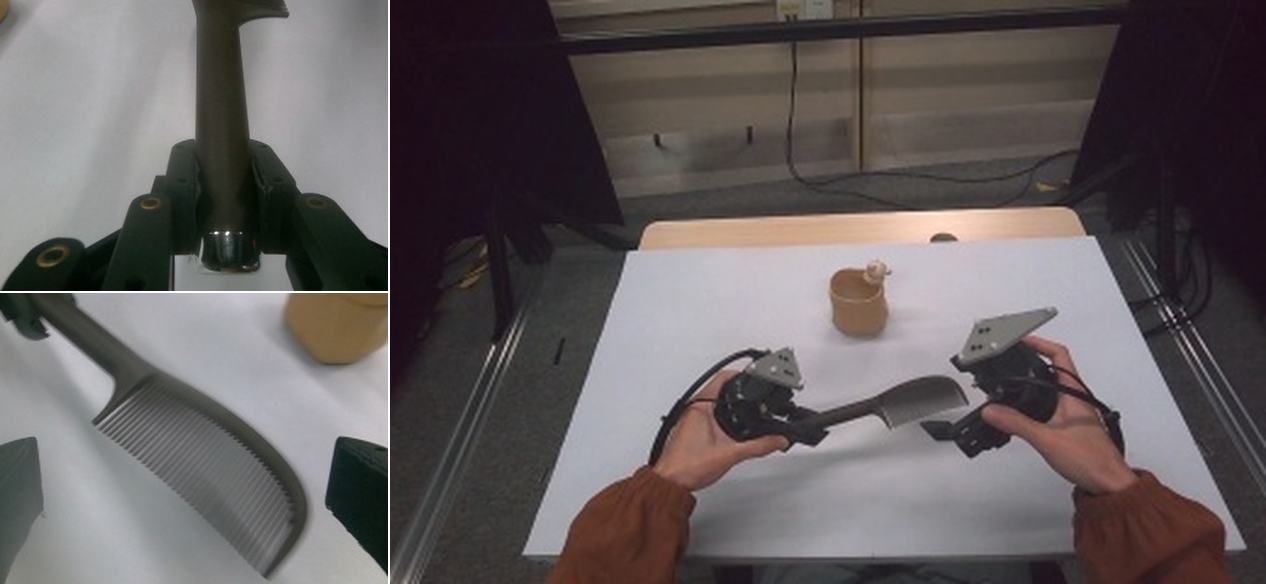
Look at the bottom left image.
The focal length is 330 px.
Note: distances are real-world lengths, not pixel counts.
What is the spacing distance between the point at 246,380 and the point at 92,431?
0.415ft

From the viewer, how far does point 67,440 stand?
0.225 meters

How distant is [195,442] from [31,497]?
0.287 ft

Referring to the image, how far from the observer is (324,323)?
0.248m

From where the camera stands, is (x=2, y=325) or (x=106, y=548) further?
(x=2, y=325)

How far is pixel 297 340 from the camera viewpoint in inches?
11.24

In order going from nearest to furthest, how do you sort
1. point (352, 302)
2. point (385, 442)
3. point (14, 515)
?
point (14, 515) → point (352, 302) → point (385, 442)

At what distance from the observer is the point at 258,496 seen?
0.509 feet

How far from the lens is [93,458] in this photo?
0.222m

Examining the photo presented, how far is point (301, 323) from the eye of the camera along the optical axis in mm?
266

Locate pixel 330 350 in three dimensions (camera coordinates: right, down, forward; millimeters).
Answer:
(103, -67, 260)

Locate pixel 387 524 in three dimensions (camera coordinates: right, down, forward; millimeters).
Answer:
(45, 20, 82)

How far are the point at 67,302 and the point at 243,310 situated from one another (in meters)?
0.172

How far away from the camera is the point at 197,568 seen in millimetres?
200

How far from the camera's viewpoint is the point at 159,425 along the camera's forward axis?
0.157m

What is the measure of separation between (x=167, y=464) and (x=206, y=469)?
18 millimetres

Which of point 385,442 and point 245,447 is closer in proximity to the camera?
point 245,447

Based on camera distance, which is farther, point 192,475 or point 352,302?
point 352,302

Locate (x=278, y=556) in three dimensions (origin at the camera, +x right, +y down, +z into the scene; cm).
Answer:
(3.7, 5.2, 15.2)

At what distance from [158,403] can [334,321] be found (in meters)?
0.159

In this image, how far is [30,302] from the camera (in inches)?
6.73

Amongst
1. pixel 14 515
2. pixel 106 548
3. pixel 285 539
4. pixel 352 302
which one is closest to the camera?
pixel 14 515

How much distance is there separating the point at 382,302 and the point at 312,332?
0.161ft
